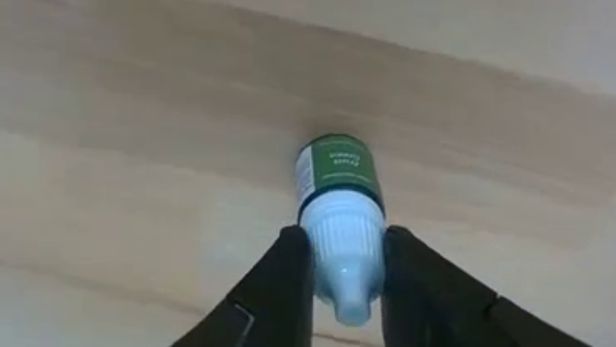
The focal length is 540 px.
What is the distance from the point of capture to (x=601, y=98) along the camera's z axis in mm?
127

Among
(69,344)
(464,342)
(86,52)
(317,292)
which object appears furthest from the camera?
(69,344)

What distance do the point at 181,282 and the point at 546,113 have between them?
0.361 feet

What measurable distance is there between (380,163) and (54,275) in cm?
10.3

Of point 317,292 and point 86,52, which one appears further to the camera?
point 86,52

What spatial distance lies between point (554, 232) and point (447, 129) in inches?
1.77

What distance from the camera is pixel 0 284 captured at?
0.539ft

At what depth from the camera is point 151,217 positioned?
0.149 meters

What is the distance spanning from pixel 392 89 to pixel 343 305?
54mm

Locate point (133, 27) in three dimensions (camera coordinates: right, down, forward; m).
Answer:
(-0.039, -0.033, 0.122)

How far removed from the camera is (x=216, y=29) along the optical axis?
0.399 feet

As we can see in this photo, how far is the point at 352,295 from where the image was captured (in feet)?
0.320

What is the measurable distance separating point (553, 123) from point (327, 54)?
0.057 m

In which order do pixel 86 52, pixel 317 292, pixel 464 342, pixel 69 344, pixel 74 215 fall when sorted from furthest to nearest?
pixel 69 344
pixel 74 215
pixel 86 52
pixel 317 292
pixel 464 342

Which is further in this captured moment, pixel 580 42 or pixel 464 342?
pixel 580 42

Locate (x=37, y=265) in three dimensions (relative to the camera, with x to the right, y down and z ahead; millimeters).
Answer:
(-80, 27, 160)

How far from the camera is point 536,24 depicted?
4.68 inches

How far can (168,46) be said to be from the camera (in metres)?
0.124

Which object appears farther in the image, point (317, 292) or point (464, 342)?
point (317, 292)

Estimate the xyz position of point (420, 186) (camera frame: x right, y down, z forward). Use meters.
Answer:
(0.029, 0.003, 0.142)

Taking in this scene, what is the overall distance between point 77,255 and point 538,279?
133 mm

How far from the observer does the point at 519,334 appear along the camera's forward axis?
0.067 metres

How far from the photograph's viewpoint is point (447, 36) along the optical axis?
0.396 ft
